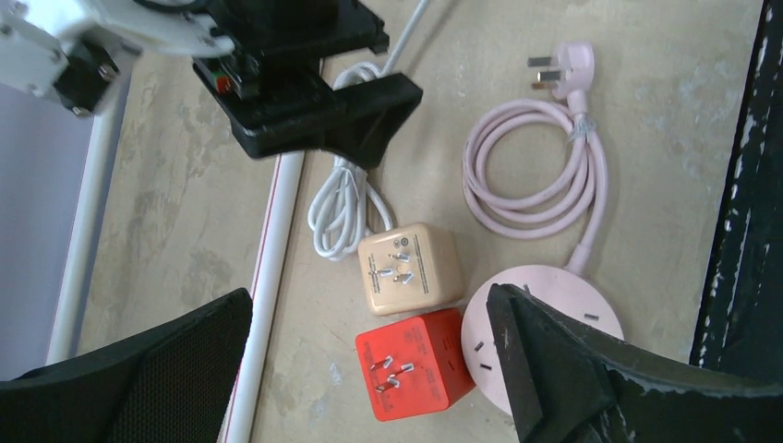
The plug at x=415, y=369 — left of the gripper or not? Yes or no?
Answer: no
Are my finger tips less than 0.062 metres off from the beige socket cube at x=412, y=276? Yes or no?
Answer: no
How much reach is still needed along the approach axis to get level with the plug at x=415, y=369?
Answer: about 0.020 metres
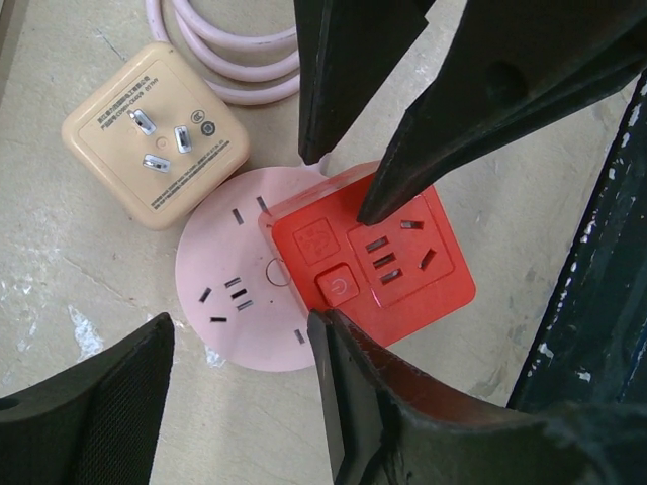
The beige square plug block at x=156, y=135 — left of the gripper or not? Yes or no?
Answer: yes
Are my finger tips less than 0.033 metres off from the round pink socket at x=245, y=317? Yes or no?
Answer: no
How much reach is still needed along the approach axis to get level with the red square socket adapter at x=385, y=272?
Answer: about 0.014 metres
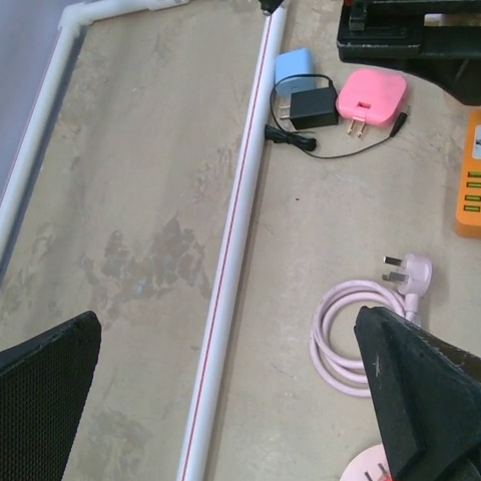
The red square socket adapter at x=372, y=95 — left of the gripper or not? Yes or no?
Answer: no
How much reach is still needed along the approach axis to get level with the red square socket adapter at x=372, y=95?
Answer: about 0.334 metres
